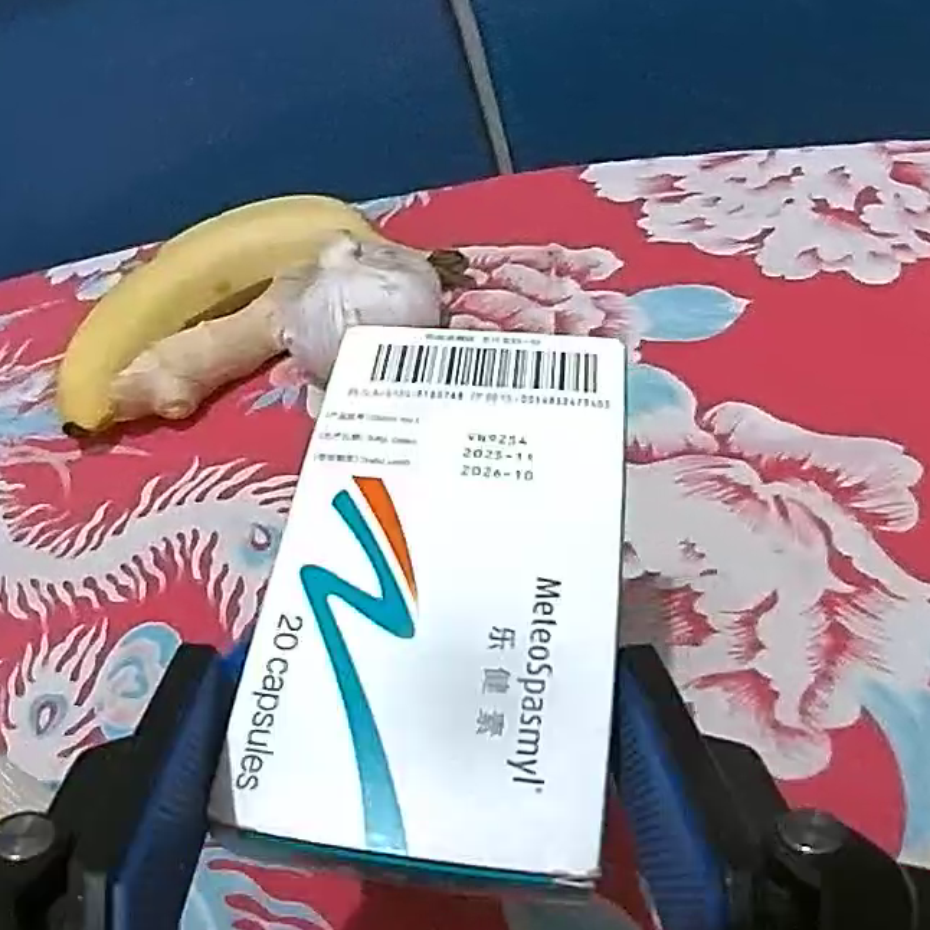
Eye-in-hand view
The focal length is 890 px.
**Seen from the camera, does the box seen at x=425, y=696 have to move closer or farther to get over to the banana?**
farther

**Against the box seen at x=425, y=696, is the banana positioned right or left in this shot?**
left

**Is the 2 cm opening of the gripper wide enough for the box seen at x=425, y=696?**
no

**Which way does the banana have to go in the picture to reach the box seen at x=425, y=696? Up or down?**
down

